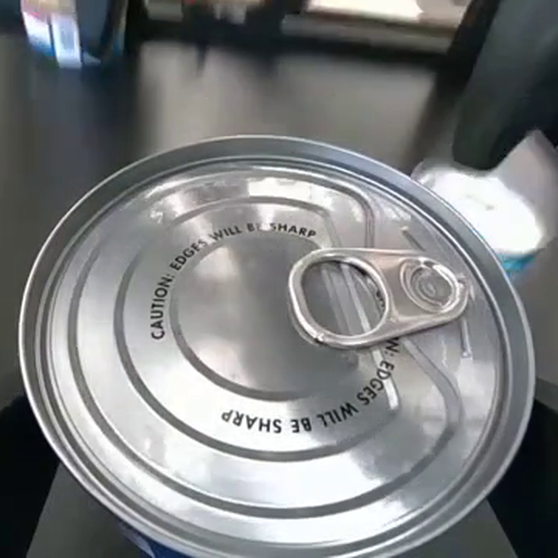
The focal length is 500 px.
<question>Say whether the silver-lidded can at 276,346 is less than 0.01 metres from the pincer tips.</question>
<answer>no</answer>
